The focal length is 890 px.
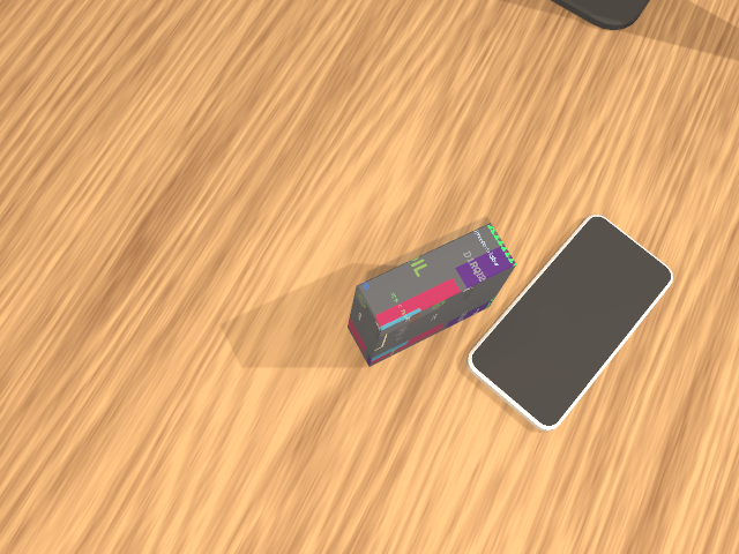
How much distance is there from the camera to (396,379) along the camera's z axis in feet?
1.813

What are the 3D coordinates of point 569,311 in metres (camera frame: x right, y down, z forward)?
(0.129, 0.022, 0.571)

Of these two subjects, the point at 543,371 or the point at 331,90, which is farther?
the point at 331,90

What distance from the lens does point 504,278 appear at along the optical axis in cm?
52.3

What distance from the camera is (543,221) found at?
60.3cm

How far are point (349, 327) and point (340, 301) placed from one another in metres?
0.021

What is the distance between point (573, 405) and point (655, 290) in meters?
0.099

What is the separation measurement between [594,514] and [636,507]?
0.027m

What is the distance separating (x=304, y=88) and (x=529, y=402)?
0.873 feet

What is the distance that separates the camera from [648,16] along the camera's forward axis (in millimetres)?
675

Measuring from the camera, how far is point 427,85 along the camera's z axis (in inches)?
24.97

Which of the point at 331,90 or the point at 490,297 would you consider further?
the point at 331,90

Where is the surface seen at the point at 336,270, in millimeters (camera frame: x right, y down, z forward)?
(-21, -4, 576)

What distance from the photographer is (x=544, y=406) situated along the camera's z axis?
54.6 cm

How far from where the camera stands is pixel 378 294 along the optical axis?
1.614 feet

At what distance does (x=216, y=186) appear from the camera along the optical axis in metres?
0.590

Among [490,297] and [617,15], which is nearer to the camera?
[490,297]
